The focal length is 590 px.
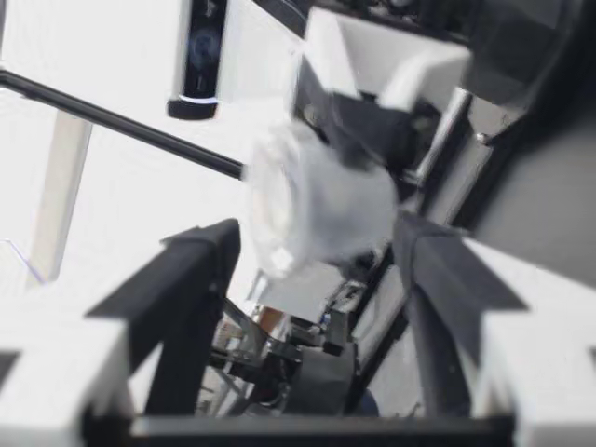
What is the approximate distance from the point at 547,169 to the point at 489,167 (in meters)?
0.103

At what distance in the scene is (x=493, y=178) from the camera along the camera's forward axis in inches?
24.42

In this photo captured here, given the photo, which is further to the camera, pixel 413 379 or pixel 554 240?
pixel 413 379

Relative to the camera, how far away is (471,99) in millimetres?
755

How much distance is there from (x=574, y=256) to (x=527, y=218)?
0.337 ft

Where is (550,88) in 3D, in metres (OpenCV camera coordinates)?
(0.230, -0.129, 0.534)

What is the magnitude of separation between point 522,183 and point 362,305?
1.414 ft

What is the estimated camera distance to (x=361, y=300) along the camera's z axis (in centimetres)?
93.3

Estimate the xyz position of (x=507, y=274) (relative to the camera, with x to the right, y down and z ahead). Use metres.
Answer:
(0.029, 0.006, 0.080)

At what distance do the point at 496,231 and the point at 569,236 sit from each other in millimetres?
134

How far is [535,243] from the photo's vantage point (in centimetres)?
48.2

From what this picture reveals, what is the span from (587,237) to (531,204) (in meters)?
0.115

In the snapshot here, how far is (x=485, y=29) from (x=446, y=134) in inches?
10.92

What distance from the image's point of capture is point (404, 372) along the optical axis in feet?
2.189

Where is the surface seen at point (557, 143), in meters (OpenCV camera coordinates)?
(0.228, -0.077, 0.516)

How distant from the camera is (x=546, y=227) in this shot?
476 mm

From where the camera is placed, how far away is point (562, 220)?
45.5cm

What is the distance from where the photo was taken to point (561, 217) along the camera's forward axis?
458 millimetres

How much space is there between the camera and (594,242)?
398 millimetres

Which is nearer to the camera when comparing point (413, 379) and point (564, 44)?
point (564, 44)

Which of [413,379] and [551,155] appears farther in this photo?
[413,379]
